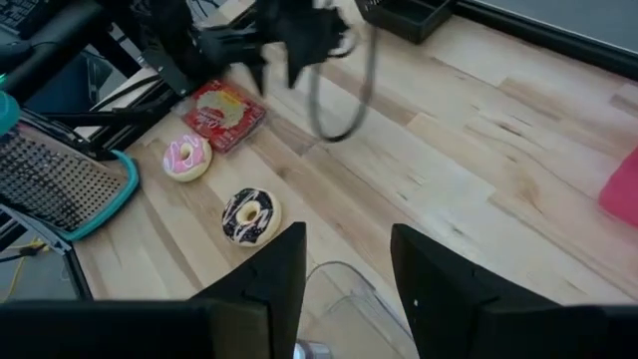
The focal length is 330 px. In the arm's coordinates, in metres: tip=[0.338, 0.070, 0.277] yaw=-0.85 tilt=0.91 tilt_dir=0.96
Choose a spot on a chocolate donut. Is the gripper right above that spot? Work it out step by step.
Chocolate donut: pixel (251, 217)
Spot straight below the gripper: (406, 324)
Gap right in the image ≈ -0.184 m
Gap up in the image ≈ 0.133 m
Image right, in the arm's axes = (cos(yaw), sin(yaw)) = (cos(-0.85), sin(-0.85)) = (0.660, -0.751)
Image up, in the arm's axes = (-sin(yaw), cos(yaw)) = (0.751, 0.660)
Move = gap right × image right + gap up × image up = -0.184 × (0.660, -0.751) + 0.133 × (0.751, 0.660) = (-0.022, 0.226) m
Goal = tip + move = (0.338, 0.070) + (-0.022, 0.226) = (0.316, 0.296) m
Length of the move = √((-0.022)² + 0.226²) = 0.227 m
Lined up (within 0.02 m)? 0.227 ≥ 0.02, so no
